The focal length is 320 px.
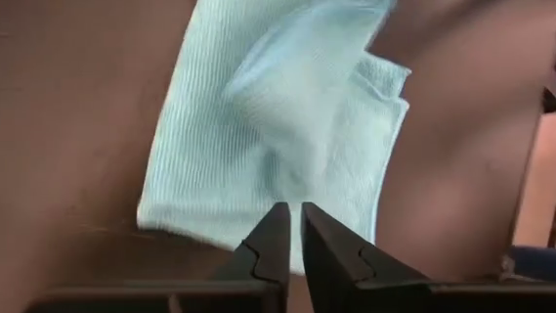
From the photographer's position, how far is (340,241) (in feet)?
0.25

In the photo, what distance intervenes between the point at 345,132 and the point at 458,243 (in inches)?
5.34

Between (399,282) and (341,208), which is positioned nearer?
(399,282)

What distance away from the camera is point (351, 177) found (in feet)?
0.67

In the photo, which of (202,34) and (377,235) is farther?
(377,235)

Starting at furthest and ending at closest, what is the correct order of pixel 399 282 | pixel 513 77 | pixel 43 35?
pixel 513 77, pixel 43 35, pixel 399 282

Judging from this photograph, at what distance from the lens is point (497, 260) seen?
0.27 metres

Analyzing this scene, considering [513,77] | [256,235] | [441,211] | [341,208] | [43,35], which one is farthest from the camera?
[513,77]

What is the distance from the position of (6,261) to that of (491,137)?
1.123 ft

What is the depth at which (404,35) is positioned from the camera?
0.25m

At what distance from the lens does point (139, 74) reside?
16.2 centimetres

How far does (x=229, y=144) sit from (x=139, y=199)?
0.05 m

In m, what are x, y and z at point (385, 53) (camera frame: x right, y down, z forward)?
(0.079, -0.076, 0.237)

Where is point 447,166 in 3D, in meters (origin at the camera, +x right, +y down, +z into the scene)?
(0.133, 0.008, 0.252)

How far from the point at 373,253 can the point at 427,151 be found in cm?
20.0

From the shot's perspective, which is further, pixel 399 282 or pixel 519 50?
pixel 519 50

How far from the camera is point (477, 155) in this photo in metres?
0.27

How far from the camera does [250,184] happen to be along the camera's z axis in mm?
176

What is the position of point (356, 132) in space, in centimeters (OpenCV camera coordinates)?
(5.1, -1.6, 21.0)

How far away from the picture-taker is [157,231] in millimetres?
157

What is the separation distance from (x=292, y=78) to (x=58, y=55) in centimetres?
11.4

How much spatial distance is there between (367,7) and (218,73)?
8.9 centimetres

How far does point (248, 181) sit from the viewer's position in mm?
175
